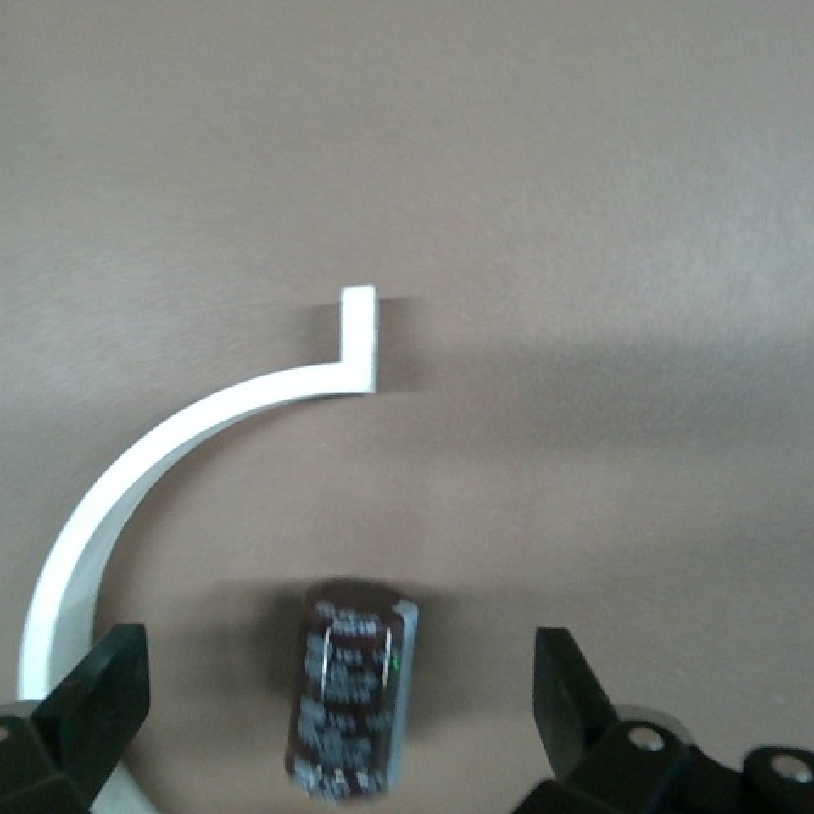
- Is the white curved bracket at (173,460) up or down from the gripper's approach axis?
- Up.
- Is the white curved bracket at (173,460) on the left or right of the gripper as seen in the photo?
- Left.
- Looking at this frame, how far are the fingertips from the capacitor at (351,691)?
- 9 millimetres.
